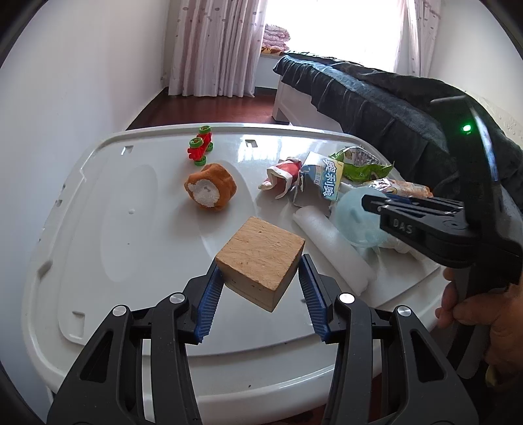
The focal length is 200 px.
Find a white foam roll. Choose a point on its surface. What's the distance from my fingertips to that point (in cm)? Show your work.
Where the fingertips would meet: pixel (262, 264), depth ≈ 13.1 cm
White foam roll: pixel (330, 245), depth ≈ 20.1 cm
Ahead = object depth - fingertip depth = 20.1 - 13.1 = 7.0 cm
Right of the fingertips ≈ 7.1 cm
Down from the fingertips ≈ 0.0 cm
Straight-line distance = √(ahead² + right² + down²) = √(7.0² + 7.1² + 0.0²) = 10.0 cm
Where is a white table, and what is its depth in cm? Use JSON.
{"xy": [137, 229], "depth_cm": 18.9}
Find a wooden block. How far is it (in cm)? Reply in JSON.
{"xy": [258, 258], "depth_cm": 9.7}
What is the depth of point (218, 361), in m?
0.121
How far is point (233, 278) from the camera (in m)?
0.099
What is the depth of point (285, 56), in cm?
100.4
